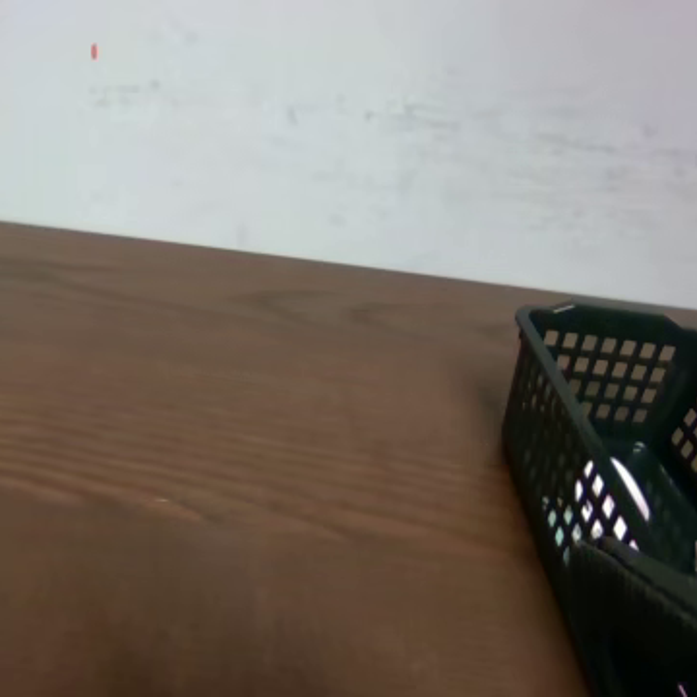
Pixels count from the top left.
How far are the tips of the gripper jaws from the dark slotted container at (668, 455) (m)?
Looks like 0.390 meters.

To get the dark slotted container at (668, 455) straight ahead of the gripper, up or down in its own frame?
It's down in the gripper's frame.

